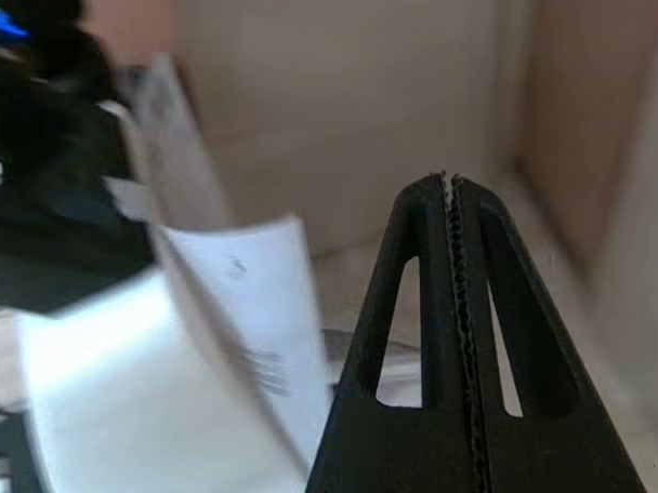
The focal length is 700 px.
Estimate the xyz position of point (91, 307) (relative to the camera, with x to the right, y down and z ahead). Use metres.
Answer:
(-0.091, 0.023, 0.273)

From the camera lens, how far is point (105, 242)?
265 millimetres

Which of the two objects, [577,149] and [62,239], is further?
[577,149]

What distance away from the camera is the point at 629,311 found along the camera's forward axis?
0.845 metres

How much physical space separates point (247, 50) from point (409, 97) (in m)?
0.250

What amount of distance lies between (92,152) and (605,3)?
66.1 centimetres

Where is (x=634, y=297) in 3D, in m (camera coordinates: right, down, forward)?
(0.376, 0.063, 0.817)

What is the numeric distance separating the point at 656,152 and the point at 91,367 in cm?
57.6

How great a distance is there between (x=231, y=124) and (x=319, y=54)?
0.146m

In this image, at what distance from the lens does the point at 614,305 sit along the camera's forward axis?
0.878m

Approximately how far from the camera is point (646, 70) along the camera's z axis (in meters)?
0.628

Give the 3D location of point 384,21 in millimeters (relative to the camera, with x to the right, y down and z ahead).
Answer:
(72, -284, 858)

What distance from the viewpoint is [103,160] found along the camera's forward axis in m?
0.303

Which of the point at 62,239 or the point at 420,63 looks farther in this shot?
the point at 420,63

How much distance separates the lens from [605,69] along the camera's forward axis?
2.634ft

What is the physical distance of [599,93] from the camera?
83.8 centimetres

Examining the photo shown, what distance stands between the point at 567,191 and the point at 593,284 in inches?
7.50

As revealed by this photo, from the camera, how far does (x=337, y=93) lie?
91.5 centimetres

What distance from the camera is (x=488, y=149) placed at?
110.5 centimetres

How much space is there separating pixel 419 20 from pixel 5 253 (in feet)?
2.408
